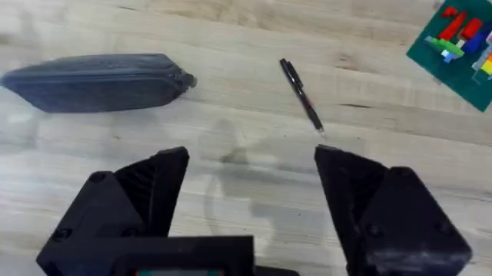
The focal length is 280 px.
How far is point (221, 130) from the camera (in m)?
0.45
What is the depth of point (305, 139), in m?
0.46
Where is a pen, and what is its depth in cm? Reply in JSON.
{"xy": [300, 95], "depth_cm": 45.4}
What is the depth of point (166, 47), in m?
0.46
